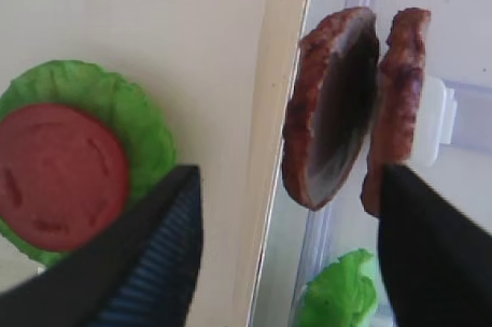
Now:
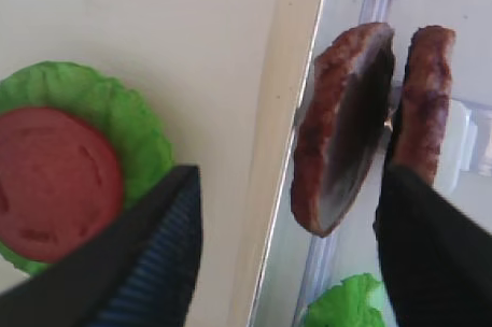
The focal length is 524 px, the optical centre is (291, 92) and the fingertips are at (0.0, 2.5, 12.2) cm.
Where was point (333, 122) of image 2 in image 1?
[318, 97]
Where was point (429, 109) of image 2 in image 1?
[403, 81]
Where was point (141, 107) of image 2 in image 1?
[143, 99]
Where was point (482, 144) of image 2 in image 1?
[465, 122]
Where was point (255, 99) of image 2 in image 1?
[251, 88]
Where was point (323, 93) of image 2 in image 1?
[307, 71]
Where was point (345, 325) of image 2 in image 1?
[343, 299]
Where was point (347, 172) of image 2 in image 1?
[337, 151]
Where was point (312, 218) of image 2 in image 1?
[302, 190]
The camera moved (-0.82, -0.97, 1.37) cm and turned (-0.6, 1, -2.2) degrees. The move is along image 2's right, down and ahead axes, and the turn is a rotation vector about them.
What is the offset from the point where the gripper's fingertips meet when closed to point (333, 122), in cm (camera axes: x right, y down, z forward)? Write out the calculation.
In image 1: (318, 97)
Lens distortion: small
Corrected for the turn = (318, 97) rotated by (0.6, -1, 2.2) degrees = (309, 92)
Shift in y = 92 - 122 = -30 px
Pixels from centre = 92 - 92 = 0 px
Depth = (focal length * move down - pixels from centre * move ahead) / shift = (524 * (-0.97) - 0 * 1.37) / (-30) = (-508.28 - 0) / (-30) = -508.28 / (-30) = 16.9 cm
Right of the camera = (x - centre x) * depth / focal length = (333 - 291) * 16.9 / 524 = 1.4 cm
Down from the camera = (y - centre y) * depth / focal length = (122 - 92) * 16.9 / 524 = 1.0 cm
From the fingertips = (right, down, depth) - fingertips = (1.4, 1.0, 16.9) - (0.0, 2.5, 12.2) = (1.4, -1.5, 4.7) cm
Between the fingers? no
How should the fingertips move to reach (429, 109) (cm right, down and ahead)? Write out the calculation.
In image 1: (403, 81)
Lens distortion: small
Corrected for the turn = (403, 81) rotated by (0.6, -1, 2.2) degrees = (394, 80)
Shift in x = 394 - 429 = -35 px
Pixels from centre = 394 - 291 = 103 px
Depth = (focal length * move right - pixels from centre * move ahead) / shift = (524 * (-0.82) - 103 * 1.37) / (-35) = (-429.68 - 141.11) / (-35) = -570.79 / (-35) = 16.3 cm
Right of the camera = (x - centre x) * depth / focal length = (429 - 291) * 16.3 / 524 = 4.3 cm
Down from the camera = (y - centre y) * depth / focal length = (109 - 92) * 16.3 / 524 = 0.5 cm
From the fingertips = (right, down, depth) - fingertips = (4.3, 0.5, 16.3) - (0.0, 2.5, 12.2) = (4.3, -2.0, 4.1) cm
Between the fingers? no
